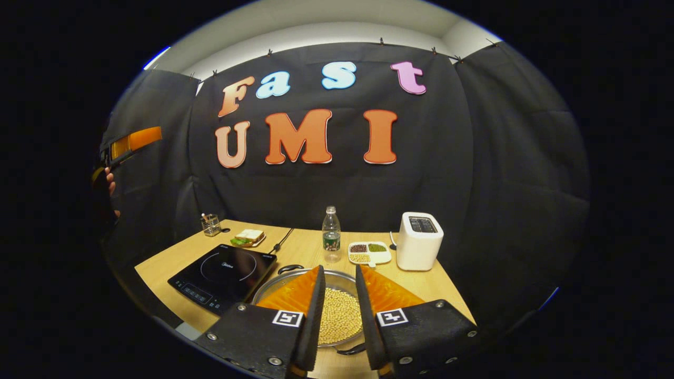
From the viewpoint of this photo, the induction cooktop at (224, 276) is 0.338 m away.
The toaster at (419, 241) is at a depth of 0.438 m.
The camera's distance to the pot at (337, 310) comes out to 0.310 m.
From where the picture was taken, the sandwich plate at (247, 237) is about 0.606 m away.
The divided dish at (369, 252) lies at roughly 0.580 m from the camera.
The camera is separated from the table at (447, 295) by 0.310 m.
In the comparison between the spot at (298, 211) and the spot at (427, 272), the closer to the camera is the spot at (427, 272).
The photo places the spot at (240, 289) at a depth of 0.304 m.
